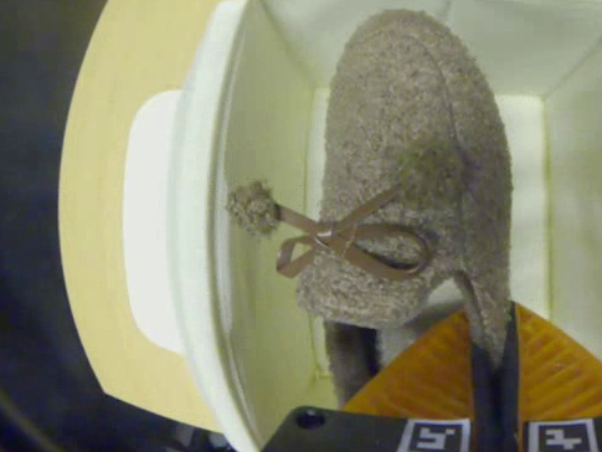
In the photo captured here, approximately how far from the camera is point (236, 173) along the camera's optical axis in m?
0.20

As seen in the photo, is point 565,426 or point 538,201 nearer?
point 565,426

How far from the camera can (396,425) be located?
0.253 feet

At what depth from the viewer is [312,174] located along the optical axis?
0.32m

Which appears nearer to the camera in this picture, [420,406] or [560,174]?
[420,406]

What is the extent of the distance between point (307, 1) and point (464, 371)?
200 mm

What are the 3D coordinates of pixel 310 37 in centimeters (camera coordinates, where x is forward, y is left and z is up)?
(22.4, 0.3, 12.5)

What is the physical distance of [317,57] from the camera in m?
0.25

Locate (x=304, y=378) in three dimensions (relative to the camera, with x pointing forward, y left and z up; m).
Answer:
(0.280, 0.009, -0.123)

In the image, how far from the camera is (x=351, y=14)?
19.2 centimetres

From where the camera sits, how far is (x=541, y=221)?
273mm

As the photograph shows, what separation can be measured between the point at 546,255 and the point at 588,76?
165 millimetres

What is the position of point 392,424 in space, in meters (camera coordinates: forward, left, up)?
(0.078, -0.013, -0.049)

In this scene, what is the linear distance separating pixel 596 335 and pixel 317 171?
24.0cm

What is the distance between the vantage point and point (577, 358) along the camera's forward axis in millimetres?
90

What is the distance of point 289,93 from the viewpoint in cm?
26.1

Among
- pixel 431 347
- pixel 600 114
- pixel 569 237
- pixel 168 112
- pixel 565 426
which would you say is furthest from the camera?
pixel 168 112

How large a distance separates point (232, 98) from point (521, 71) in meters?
0.19

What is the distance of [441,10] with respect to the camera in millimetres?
172

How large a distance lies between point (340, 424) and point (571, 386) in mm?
57

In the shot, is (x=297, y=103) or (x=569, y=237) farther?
(x=297, y=103)

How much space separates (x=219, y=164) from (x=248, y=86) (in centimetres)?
5.2

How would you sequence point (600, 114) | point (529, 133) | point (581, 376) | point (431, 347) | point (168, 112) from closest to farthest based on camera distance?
point (581, 376)
point (431, 347)
point (600, 114)
point (529, 133)
point (168, 112)
